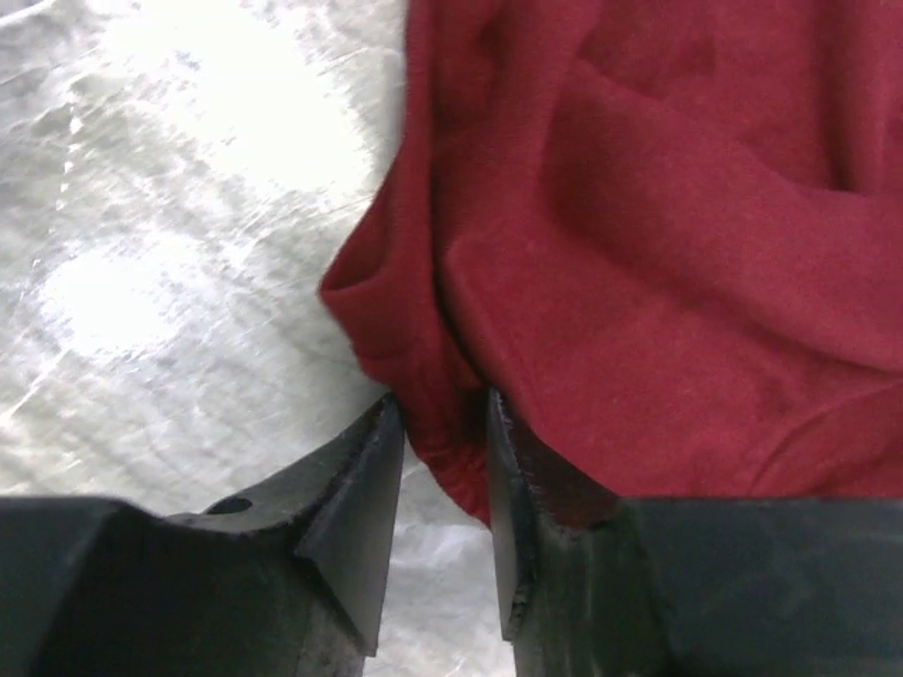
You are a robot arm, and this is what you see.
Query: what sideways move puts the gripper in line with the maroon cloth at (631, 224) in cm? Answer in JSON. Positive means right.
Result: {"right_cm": 4.5}
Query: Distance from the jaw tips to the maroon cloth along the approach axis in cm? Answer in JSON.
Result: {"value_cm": 2.3}
